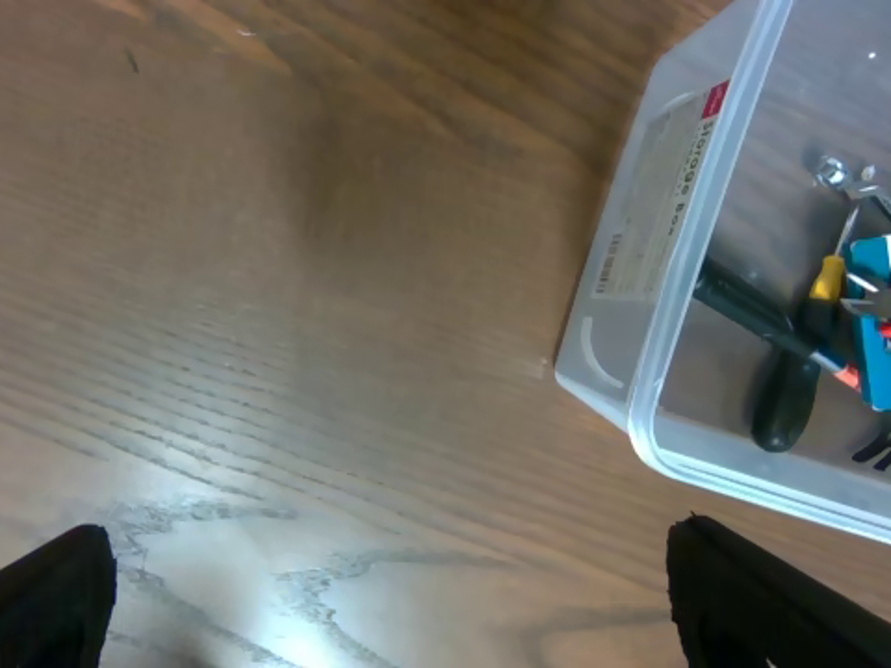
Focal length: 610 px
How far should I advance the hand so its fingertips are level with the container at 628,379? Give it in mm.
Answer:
around 98 mm
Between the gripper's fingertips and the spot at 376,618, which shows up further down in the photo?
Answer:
the spot at 376,618
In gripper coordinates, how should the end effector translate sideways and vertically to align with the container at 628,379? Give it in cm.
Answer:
right by 7.0 cm / down by 2.6 cm
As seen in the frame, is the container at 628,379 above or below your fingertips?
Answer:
above
